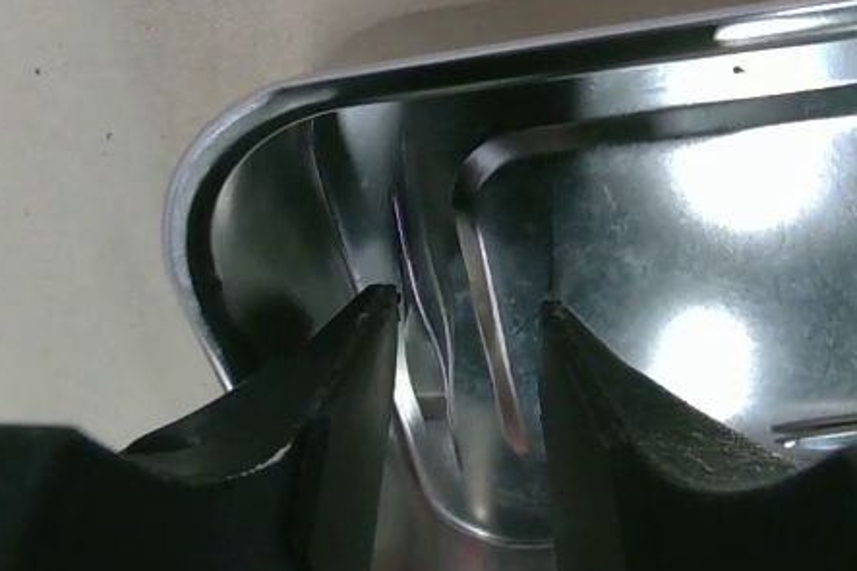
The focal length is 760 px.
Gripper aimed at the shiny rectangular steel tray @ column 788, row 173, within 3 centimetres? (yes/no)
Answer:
No
